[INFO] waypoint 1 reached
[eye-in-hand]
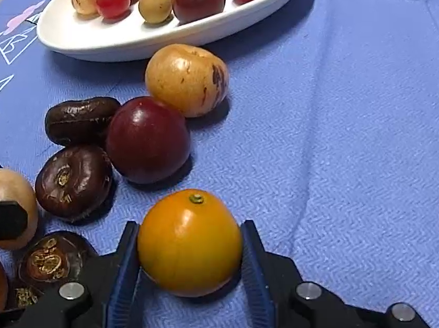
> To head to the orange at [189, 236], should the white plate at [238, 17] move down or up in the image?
down
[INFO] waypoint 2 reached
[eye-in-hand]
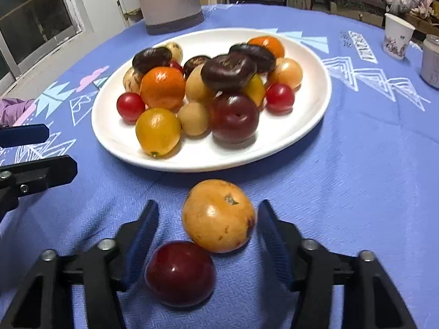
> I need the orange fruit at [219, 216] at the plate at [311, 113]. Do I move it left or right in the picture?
right
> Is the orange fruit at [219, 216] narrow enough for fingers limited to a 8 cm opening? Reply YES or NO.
YES.
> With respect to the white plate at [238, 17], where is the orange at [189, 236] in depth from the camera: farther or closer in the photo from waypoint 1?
closer
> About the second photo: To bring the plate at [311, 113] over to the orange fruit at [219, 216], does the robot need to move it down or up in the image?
down
